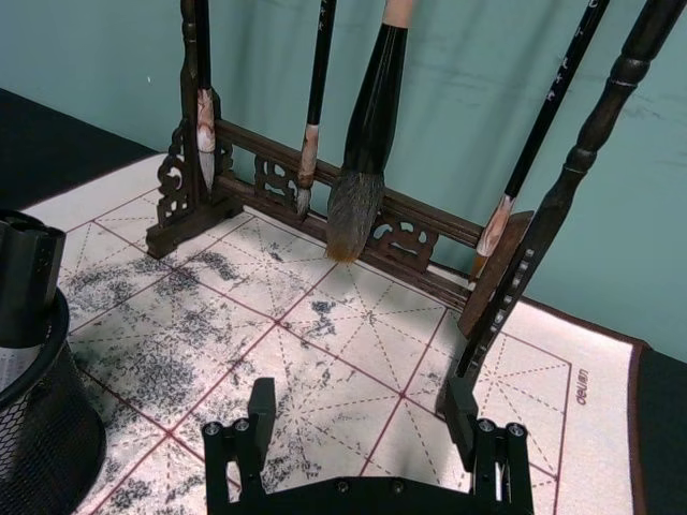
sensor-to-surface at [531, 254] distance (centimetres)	23
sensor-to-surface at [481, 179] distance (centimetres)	35
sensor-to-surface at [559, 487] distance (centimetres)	24
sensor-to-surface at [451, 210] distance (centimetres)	37
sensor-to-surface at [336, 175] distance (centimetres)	27
